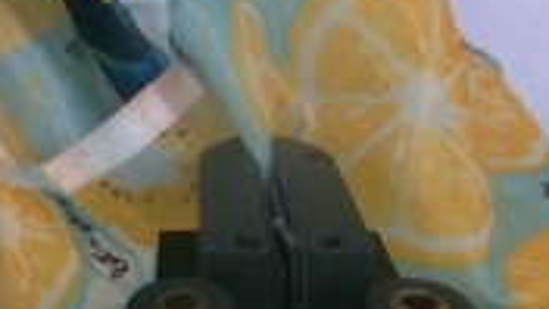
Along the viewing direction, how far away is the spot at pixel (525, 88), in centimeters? The depth is 40.4 cm.
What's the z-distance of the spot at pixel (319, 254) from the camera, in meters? 0.079 m or so.
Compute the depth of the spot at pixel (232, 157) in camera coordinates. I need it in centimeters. About 9.8 cm from the camera.
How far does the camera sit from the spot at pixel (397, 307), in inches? Roughly 2.8 in from the viewpoint.
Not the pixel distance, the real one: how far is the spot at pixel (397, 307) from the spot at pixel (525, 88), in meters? I'd say 0.362 m.
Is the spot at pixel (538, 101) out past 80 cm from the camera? No.
